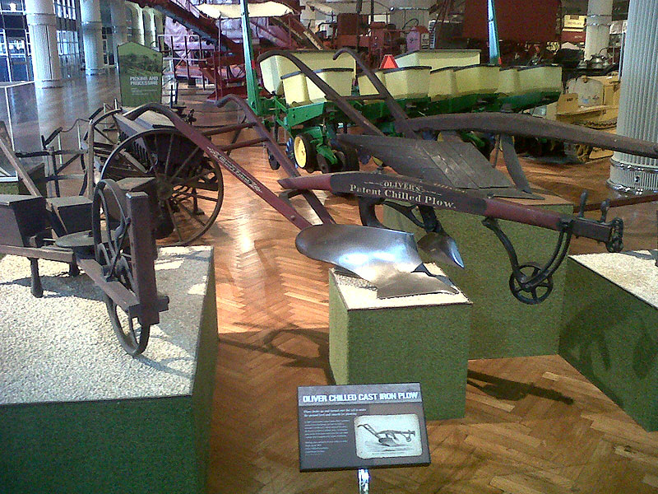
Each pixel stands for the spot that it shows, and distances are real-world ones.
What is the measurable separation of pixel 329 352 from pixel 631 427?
1199 millimetres

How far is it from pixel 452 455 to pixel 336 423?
0.82m

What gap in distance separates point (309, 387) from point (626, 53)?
17.4 ft

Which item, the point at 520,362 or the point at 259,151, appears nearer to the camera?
the point at 520,362

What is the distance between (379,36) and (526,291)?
1041cm

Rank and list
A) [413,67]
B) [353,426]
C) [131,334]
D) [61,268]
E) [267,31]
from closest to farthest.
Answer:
[353,426] < [131,334] < [61,268] < [413,67] < [267,31]

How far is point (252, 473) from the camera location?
6.96 feet

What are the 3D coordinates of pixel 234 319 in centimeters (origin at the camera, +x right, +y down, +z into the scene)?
(-48, 37, 330)

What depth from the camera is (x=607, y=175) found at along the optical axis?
6.78 metres

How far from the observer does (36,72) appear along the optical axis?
1399cm

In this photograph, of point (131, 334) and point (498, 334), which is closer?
point (131, 334)

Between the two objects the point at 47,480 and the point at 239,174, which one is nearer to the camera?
the point at 47,480

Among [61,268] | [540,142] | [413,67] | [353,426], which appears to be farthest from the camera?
[540,142]

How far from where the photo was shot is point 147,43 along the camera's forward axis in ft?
76.1

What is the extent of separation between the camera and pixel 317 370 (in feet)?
9.07

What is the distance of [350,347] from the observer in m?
2.28

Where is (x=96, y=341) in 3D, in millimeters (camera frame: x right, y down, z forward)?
(-755, 306, 2133)

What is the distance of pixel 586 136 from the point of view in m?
2.08

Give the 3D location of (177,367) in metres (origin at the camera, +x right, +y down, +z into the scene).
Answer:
(-0.45, 0.36, 1.94)

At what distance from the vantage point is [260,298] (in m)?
3.56

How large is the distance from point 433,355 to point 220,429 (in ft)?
2.67

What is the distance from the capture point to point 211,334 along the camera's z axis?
8.80ft

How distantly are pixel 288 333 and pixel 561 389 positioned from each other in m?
1.24
